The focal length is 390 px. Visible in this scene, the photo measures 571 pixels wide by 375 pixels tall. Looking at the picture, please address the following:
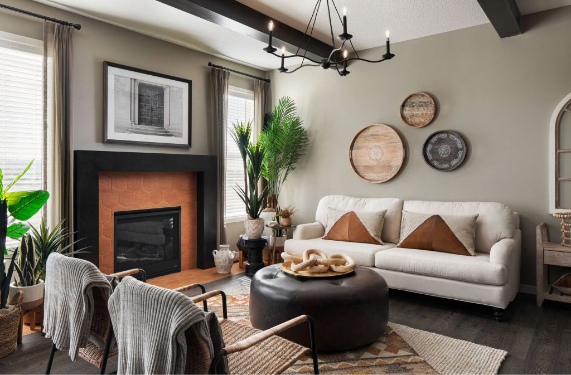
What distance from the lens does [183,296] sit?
4.43 ft

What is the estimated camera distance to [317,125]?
5.13 metres

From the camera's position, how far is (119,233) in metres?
4.09

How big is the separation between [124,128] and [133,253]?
1339 millimetres

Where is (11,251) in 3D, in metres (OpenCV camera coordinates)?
(-2.18, 0.51, 3.10)

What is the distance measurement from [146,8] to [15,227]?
217 centimetres

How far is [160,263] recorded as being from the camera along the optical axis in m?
4.44

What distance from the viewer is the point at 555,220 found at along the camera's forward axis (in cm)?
357

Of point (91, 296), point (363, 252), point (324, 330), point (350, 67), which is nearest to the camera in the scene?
point (91, 296)

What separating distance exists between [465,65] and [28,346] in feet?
14.8

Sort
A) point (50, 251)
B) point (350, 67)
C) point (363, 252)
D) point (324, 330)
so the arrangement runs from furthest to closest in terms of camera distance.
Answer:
point (350, 67) > point (363, 252) > point (50, 251) > point (324, 330)

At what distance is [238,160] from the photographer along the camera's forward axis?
539cm

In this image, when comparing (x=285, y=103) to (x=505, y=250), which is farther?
(x=285, y=103)

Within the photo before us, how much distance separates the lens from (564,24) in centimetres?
353

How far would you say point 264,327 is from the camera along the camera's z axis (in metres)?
2.55

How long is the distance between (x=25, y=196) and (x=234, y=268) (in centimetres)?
262

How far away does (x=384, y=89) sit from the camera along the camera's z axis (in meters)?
4.56

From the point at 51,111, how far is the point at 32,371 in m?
2.15

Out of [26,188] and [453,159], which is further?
[453,159]

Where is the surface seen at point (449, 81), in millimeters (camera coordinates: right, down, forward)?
(1736, -1126, 4117)

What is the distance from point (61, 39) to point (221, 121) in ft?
6.31

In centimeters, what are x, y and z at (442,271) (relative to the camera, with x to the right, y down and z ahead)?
(130, 70, 323)

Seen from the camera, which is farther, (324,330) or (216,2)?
(216,2)
